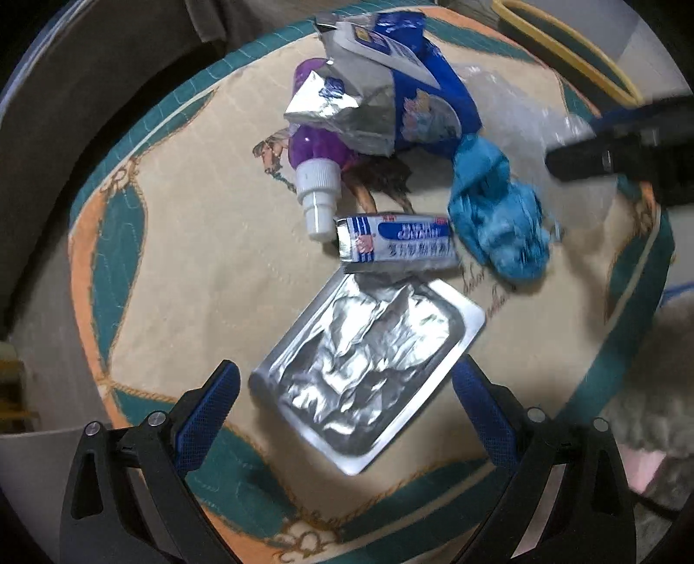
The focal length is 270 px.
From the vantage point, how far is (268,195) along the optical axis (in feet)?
0.46

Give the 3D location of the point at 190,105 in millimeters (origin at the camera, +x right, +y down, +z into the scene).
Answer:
(-133, -153, 157)

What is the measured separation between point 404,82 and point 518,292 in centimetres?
11.4

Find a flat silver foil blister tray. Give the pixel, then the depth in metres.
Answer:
(369,373), 0.109 metres

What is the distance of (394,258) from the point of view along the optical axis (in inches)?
4.29

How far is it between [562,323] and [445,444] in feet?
0.29

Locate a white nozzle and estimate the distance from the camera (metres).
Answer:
(315, 161), 0.115 metres

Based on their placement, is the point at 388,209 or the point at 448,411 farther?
the point at 388,209

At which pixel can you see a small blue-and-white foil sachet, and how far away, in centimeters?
(397,239), 10.9 centimeters

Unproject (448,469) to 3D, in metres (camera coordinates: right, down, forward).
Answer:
(0.048, 0.088, 0.100)

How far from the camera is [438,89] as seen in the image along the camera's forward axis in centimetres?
10.1

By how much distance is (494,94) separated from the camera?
141 millimetres

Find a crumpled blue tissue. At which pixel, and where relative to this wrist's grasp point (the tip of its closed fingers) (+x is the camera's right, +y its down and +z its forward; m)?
(499, 221), offset (0.065, -0.063, -0.031)

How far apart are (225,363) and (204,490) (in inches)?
3.61

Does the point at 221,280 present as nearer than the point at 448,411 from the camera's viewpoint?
No

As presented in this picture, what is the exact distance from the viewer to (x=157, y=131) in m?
0.15

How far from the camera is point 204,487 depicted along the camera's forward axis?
105 mm

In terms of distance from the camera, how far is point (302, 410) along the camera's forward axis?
11.1 cm

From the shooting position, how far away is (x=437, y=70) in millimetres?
121

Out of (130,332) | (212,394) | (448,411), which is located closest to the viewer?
(212,394)

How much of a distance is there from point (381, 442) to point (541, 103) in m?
0.26
